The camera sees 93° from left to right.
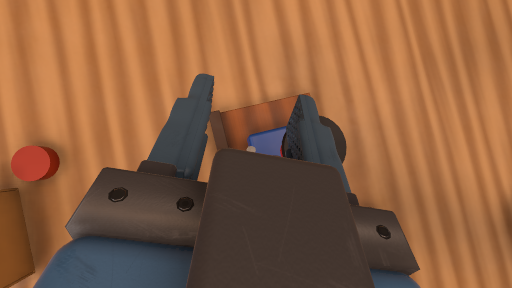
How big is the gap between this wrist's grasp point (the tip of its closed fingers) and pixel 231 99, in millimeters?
297

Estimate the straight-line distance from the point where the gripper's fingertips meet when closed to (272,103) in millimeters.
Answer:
290

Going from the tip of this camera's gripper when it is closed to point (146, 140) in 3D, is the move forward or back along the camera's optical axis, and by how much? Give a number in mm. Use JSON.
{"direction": "forward", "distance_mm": 267}

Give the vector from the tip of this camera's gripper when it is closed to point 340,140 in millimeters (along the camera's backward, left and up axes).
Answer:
(-72, -81, -23)

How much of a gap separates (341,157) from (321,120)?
3.9cm

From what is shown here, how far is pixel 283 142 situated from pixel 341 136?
55 millimetres

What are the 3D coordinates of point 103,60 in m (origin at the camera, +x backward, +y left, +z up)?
(-0.424, 0.267, 0.146)

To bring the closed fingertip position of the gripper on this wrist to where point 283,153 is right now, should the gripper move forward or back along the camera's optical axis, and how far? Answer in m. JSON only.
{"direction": "forward", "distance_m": 0.071}

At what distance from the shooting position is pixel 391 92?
0.482 meters

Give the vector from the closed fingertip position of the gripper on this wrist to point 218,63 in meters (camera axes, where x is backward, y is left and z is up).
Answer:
(-0.291, 0.067, 0.123)

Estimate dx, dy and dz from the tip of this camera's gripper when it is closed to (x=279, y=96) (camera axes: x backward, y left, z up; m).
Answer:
(-0.300, -0.046, 0.063)

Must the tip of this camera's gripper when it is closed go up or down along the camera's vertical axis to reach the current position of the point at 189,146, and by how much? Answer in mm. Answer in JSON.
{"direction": "down", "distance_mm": 27}

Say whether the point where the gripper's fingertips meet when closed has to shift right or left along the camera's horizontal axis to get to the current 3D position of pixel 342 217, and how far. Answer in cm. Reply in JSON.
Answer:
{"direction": "right", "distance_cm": 1.9}

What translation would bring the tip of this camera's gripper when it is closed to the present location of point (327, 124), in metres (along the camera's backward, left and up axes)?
(-0.072, -0.069, -0.008)

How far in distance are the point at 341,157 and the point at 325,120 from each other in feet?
0.124

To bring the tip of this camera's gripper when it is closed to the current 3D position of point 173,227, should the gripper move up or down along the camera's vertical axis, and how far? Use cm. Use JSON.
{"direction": "down", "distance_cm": 4.7}

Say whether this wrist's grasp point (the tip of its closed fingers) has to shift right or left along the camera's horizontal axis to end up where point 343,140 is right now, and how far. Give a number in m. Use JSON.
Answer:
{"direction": "right", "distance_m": 0.084}

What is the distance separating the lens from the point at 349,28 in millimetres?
482

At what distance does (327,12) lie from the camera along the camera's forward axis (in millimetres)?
479

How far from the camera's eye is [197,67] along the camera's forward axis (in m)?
0.442
